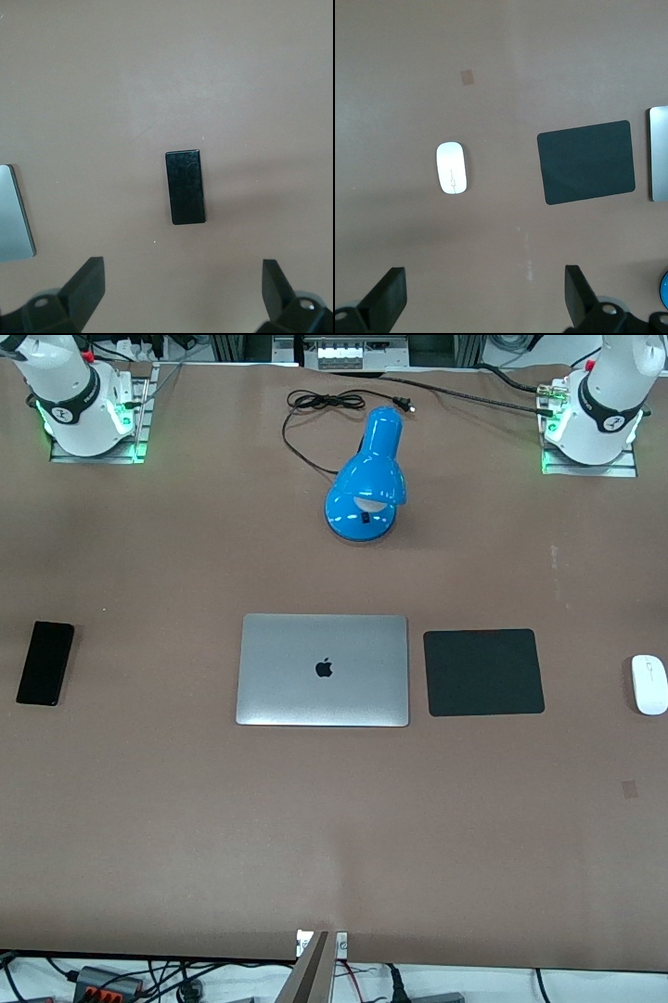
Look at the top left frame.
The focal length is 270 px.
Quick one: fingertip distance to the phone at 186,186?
Around 40.4 centimetres to the phone at 186,186.
